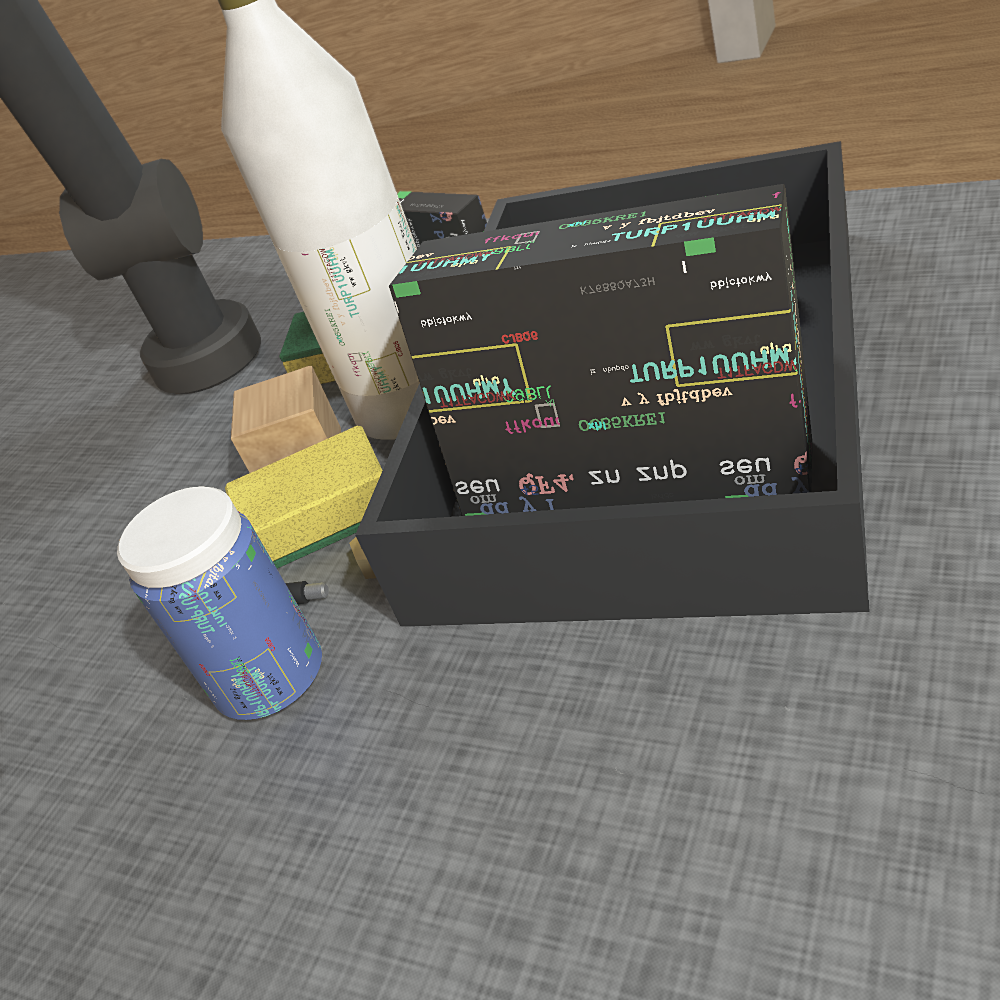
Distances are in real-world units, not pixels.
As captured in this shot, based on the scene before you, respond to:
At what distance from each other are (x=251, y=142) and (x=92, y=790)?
384mm

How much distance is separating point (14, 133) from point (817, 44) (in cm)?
251.2

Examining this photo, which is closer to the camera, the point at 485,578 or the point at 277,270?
the point at 485,578

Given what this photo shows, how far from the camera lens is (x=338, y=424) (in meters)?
0.802

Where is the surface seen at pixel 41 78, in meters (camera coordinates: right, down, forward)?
(-0.312, -0.286, 0.735)

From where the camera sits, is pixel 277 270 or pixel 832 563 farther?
pixel 277 270

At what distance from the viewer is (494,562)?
0.578 meters

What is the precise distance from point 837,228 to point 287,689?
1.441 feet

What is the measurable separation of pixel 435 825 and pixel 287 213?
0.378 meters

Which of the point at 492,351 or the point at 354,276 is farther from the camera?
the point at 354,276

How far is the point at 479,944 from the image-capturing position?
470 mm

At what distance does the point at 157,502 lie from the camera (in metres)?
0.573

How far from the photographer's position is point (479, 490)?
2.137 feet

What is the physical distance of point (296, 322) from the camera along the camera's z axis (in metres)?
0.884

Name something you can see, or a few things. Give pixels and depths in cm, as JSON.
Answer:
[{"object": "plug", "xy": [307, 591], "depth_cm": 66.3}, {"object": "jar", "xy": [220, 602], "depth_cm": 54.8}]

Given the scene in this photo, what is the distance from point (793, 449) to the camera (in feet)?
1.918

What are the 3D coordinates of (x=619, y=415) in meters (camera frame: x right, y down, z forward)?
(0.066, -0.047, 0.598)

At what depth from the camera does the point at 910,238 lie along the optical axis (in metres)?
0.789
